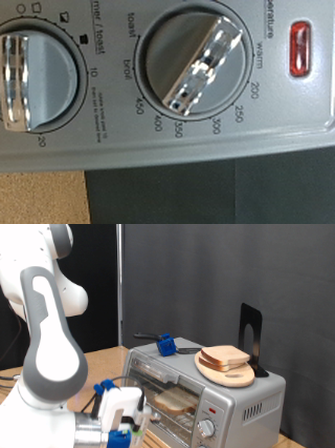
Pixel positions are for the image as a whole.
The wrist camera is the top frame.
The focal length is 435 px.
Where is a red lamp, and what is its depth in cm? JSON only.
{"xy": [301, 50], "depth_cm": 15.8}
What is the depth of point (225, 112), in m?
0.164
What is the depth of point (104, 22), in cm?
15.8
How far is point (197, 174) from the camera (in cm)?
53.6
